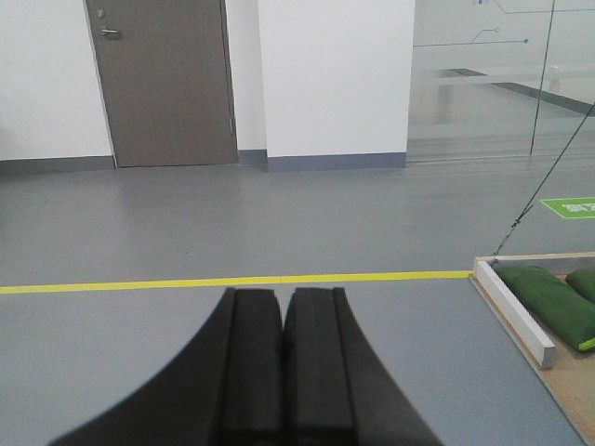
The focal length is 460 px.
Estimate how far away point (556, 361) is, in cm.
134.5
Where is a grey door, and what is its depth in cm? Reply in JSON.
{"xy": [163, 80], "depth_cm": 318.9}
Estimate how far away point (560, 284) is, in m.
1.578
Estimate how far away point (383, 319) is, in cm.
158.9
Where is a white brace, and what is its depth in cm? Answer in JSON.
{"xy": [512, 311], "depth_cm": 148.6}
